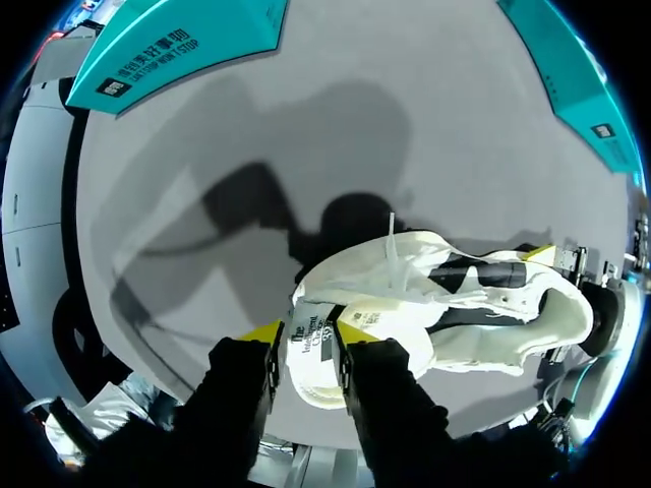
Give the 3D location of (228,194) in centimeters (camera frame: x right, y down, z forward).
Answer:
(-9.6, -5.2, 21.2)

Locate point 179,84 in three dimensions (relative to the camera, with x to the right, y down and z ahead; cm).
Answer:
(-20.2, -23.0, 19.8)

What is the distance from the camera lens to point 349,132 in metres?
0.183

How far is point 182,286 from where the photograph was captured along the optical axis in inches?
9.59

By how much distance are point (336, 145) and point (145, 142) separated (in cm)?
28.7

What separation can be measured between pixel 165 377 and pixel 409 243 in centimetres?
51.2

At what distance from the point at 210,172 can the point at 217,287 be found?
0.439 ft

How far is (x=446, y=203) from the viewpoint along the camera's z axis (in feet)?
0.589

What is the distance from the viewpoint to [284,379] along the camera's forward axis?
24.2 centimetres

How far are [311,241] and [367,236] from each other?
53 millimetres

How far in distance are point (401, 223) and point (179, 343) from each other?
0.358m

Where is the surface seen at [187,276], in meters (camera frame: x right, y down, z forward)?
(-0.168, 0.042, 0.239)

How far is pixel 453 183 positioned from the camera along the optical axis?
0.574 ft

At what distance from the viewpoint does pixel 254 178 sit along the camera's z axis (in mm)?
204

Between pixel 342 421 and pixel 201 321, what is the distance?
25.5cm

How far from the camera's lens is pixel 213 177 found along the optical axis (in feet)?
0.694

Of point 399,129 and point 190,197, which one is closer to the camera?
point 399,129

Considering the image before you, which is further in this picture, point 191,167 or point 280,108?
point 191,167

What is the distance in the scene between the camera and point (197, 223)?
0.735 ft

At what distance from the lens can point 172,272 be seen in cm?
24.3
